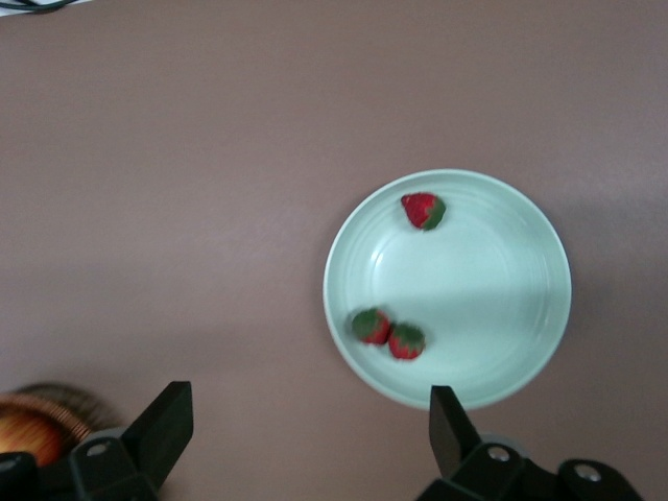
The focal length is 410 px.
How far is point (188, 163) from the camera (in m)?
0.382
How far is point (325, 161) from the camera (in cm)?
36.6
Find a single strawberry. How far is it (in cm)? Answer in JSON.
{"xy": [423, 210], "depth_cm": 32.6}
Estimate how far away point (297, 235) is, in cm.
37.2
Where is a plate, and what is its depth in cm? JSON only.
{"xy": [490, 282], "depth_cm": 34.6}
